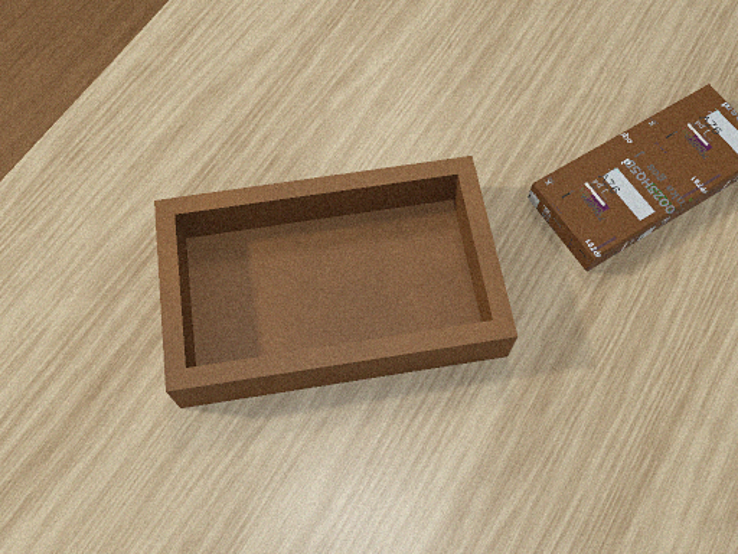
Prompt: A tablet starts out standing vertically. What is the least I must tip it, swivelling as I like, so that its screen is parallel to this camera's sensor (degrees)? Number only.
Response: 66

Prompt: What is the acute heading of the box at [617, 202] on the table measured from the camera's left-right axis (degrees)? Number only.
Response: 32

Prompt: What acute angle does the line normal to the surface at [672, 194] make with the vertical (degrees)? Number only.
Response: 0

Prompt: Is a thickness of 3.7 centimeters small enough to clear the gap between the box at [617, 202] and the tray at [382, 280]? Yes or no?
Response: No

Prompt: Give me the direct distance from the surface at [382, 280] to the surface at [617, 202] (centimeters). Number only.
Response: 10.1

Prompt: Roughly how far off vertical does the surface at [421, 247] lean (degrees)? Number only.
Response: 90

